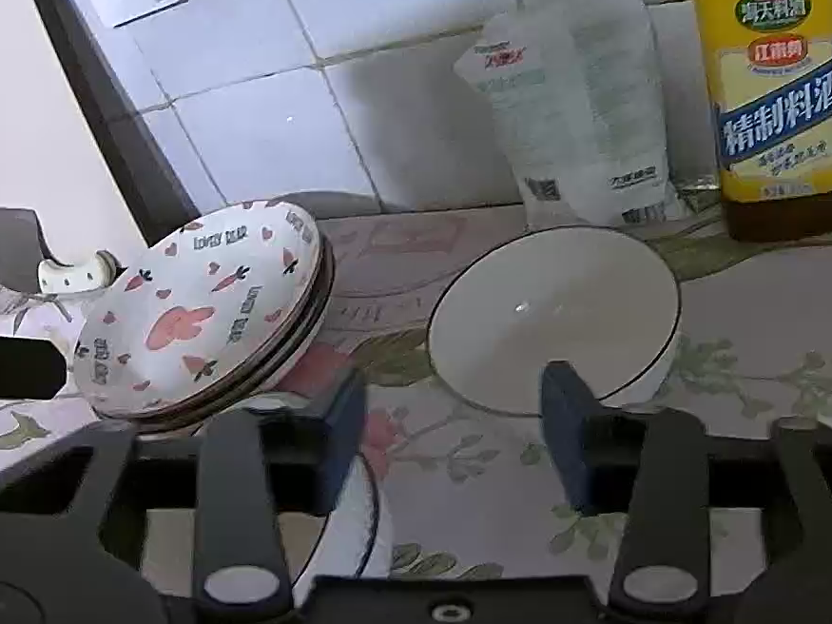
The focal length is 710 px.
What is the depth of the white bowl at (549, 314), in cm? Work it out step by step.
Physical size ≈ 12.2 cm
Edges: (426, 334), (682, 306)
Size in pixels = √((682 - 426)² + (334 - 306)²) = 258 px
Distance from the camera = focal length × physical size / size in pixels = 710 × 12.2 / 258 = 33.6 cm
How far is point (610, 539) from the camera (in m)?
0.287
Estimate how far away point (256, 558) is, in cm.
6.1
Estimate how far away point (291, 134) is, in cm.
53.4
